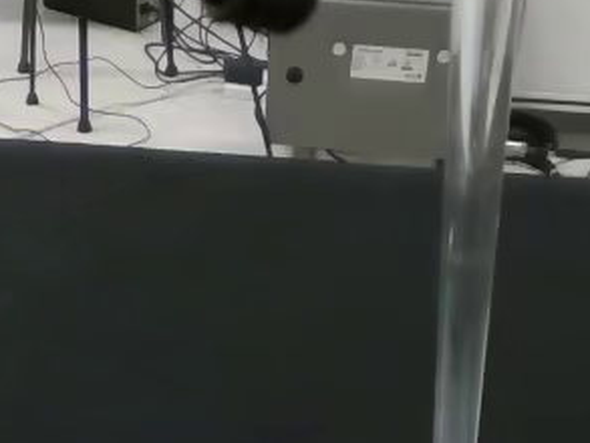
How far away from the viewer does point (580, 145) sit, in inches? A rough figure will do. Roughly 105 inches
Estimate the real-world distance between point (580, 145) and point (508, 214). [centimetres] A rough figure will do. Roughly 193 centimetres
